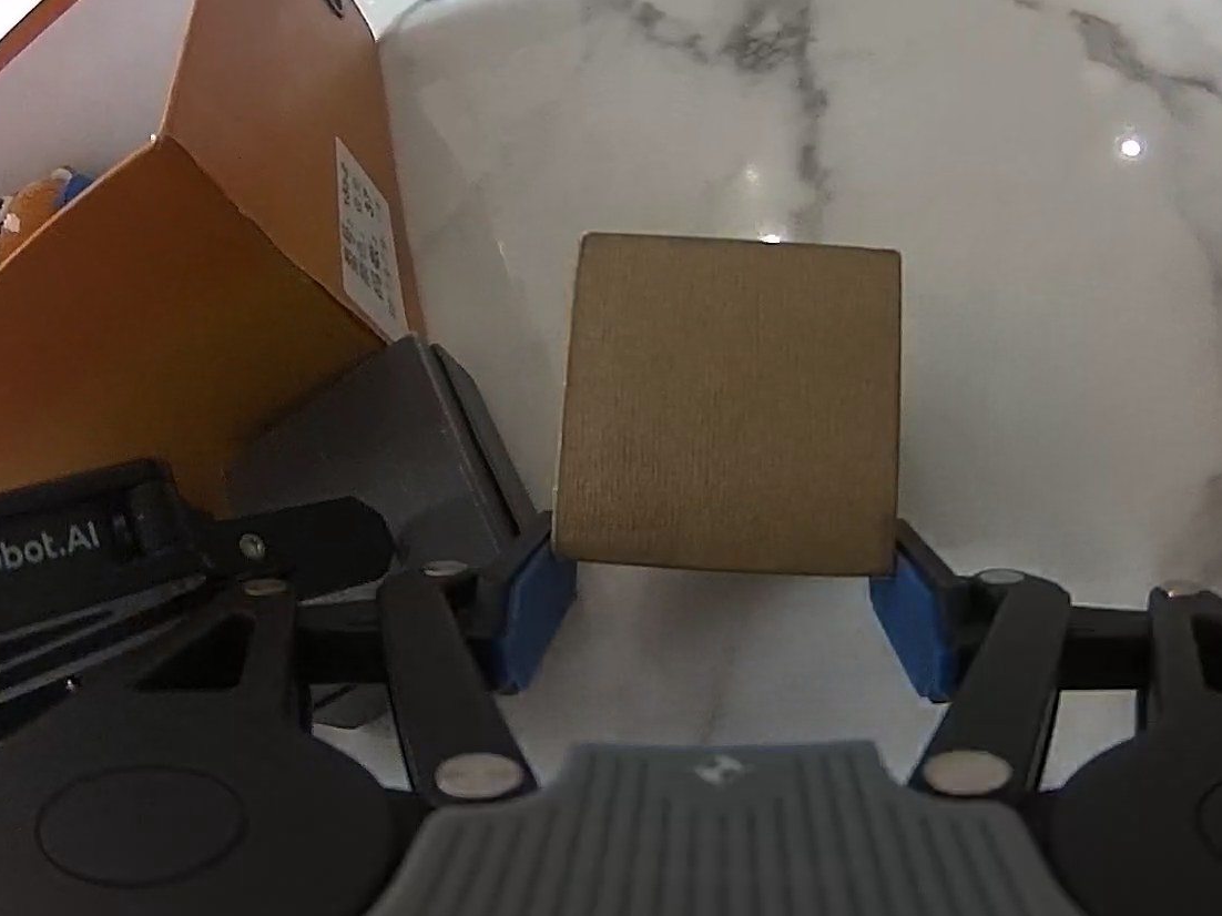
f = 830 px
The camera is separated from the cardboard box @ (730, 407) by 117 mm.
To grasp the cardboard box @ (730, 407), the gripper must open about 48 mm.
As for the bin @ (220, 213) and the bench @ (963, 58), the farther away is the bench.
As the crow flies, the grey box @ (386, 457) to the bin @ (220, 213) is 62 mm.
